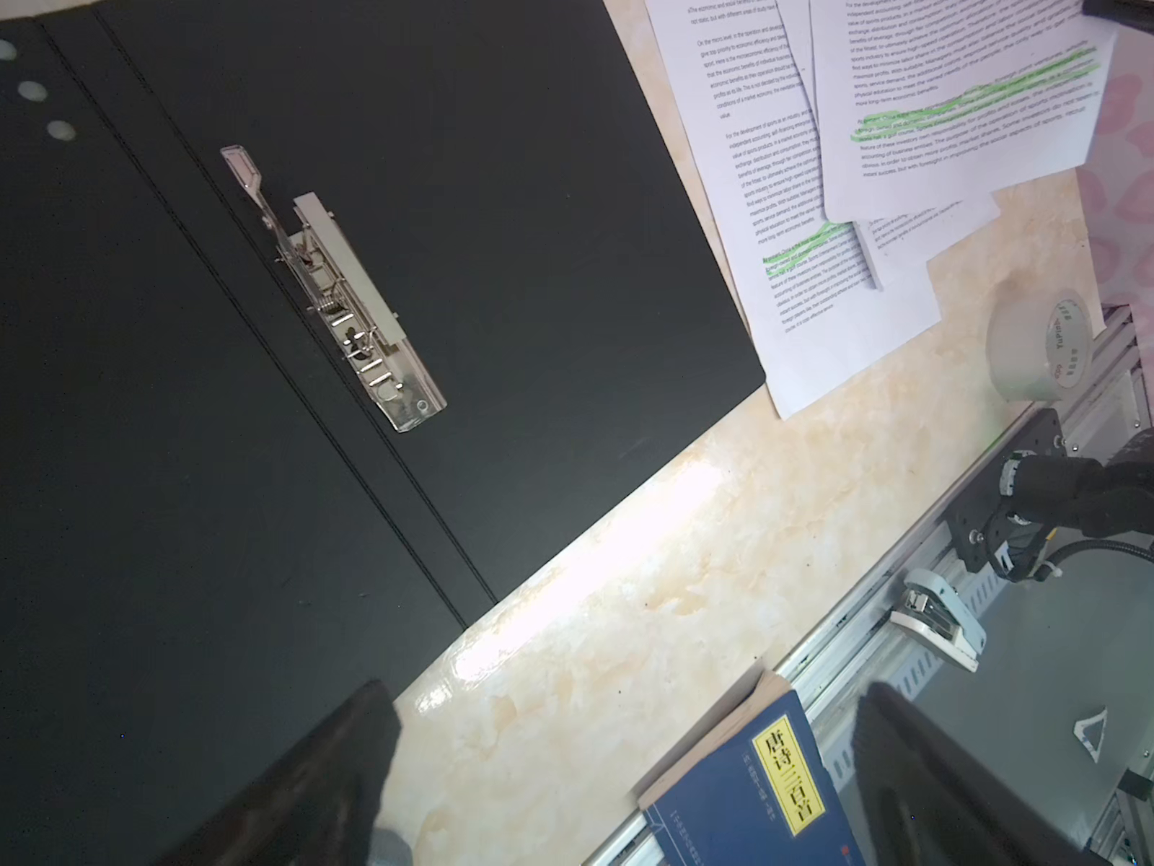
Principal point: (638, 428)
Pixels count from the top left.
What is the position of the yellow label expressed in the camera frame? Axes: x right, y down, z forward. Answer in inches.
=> 4.3, 8.3, 13.6
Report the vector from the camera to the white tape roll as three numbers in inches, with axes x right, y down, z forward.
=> 15.3, -3.6, 17.6
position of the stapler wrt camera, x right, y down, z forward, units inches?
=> 10.3, 5.6, 16.1
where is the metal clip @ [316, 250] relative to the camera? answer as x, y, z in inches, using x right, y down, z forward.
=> -5.9, -3.3, 9.3
